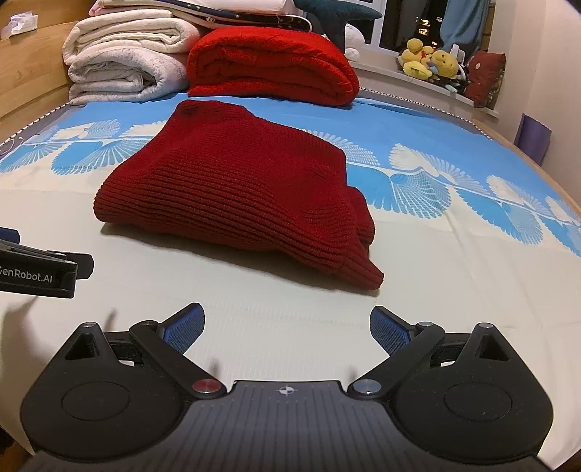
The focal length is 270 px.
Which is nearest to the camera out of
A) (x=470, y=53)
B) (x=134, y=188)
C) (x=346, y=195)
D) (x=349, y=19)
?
(x=134, y=188)

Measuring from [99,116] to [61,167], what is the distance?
0.366 m

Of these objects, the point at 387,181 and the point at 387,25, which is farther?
the point at 387,25

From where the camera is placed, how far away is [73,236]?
0.273 m

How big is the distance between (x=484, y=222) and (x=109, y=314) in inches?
22.67

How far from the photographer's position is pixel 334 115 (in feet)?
2.445

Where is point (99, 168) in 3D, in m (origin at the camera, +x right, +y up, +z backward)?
(-0.350, 0.141, -0.402)

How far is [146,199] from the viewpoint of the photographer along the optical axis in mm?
255

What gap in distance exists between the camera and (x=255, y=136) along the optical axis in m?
0.319

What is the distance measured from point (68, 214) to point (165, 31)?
0.811m

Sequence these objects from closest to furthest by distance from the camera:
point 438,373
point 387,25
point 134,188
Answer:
point 438,373 < point 134,188 < point 387,25

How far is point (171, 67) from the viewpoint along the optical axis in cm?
71.6

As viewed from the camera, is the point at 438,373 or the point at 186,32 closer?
the point at 438,373

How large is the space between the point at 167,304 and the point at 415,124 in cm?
95.5

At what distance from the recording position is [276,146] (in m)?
0.321

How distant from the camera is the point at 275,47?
675 mm

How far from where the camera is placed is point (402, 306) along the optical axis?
25.8 centimetres

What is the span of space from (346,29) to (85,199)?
1356mm

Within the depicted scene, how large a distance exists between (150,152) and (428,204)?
1.431 ft

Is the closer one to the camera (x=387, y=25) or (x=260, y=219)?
(x=260, y=219)

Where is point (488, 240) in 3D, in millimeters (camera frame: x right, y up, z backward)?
(333, 7, -365)

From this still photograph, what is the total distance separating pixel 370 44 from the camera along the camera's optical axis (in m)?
1.651

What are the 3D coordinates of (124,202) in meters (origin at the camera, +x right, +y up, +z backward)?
(-0.182, 0.047, -0.261)
